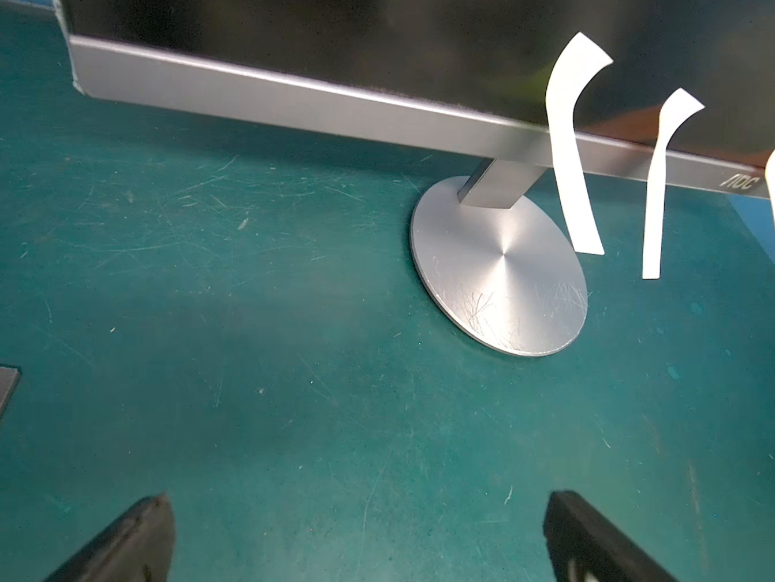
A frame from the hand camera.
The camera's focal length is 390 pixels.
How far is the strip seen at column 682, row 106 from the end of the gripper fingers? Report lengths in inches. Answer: Around 7.5in to the strip seen at column 682, row 106.
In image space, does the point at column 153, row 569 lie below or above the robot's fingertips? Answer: The point at column 153, row 569 appears below the robot's fingertips in the photo.
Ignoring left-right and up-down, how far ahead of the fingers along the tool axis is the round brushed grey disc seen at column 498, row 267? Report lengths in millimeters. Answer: Around 266mm forward.
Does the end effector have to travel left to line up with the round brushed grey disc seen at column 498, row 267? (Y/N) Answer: N
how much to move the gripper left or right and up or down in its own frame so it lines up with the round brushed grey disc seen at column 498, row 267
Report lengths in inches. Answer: Move the gripper 5.0in right and 2.9in down.
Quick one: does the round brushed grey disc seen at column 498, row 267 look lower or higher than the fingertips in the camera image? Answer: The round brushed grey disc seen at column 498, row 267 is higher in the camera image.
